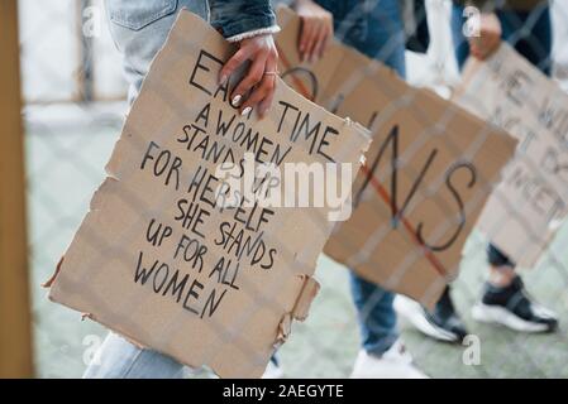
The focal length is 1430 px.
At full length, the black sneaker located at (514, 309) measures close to 25 cm.
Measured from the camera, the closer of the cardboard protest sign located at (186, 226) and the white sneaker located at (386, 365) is the cardboard protest sign.
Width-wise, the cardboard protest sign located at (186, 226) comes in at 48 cm.
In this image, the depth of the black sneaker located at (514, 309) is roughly 465 cm.
